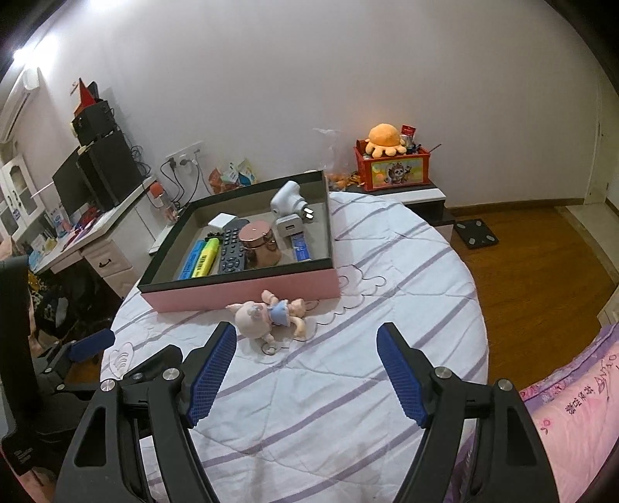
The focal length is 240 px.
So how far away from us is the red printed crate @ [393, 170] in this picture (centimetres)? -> 96.1 centimeters
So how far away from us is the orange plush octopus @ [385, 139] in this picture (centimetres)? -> 90.4 centimeters
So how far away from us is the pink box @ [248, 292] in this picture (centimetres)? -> 27.2 centimeters
